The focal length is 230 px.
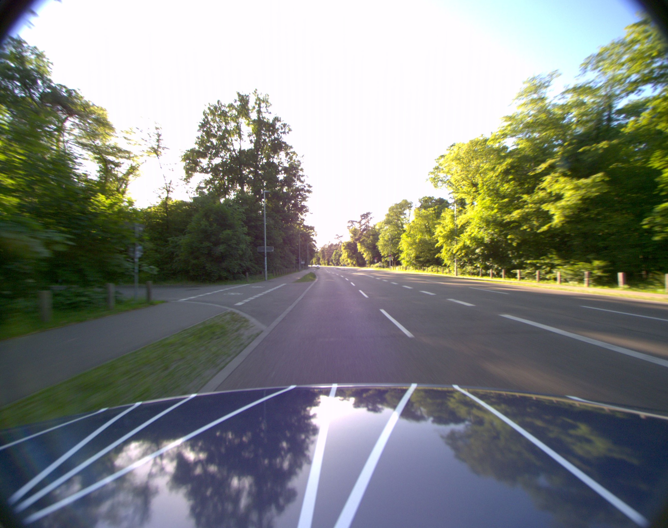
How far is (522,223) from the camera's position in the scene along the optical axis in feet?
57.2

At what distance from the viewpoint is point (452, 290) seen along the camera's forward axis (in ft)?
38.9

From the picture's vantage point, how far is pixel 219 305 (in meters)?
9.47

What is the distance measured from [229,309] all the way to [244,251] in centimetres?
1265

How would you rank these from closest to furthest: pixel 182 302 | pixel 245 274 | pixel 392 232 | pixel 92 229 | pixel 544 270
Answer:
pixel 92 229 → pixel 182 302 → pixel 544 270 → pixel 245 274 → pixel 392 232

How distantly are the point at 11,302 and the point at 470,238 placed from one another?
1077 inches

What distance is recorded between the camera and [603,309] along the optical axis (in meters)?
6.95

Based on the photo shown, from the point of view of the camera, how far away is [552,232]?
19.1 metres

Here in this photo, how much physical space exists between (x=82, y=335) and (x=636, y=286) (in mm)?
22862

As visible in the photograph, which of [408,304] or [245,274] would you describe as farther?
[245,274]

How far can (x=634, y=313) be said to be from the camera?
6.32m

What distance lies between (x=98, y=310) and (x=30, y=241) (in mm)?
2570

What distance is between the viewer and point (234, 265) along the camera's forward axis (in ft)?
59.3

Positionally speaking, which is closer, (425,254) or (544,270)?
(544,270)

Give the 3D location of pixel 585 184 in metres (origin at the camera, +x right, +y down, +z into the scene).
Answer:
(13.28, -4.37, 12.48)

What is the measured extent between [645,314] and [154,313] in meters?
14.4

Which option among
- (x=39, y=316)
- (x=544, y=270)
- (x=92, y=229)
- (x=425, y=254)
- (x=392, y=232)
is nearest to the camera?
(x=39, y=316)

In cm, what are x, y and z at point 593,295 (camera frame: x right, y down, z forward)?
(1006, 113, 914)

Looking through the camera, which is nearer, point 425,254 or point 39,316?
point 39,316

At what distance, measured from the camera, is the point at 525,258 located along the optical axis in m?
19.0

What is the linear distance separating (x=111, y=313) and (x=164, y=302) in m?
2.72

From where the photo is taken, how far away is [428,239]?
121ft

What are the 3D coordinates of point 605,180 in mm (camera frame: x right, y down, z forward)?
(18226, -5833, 15846)
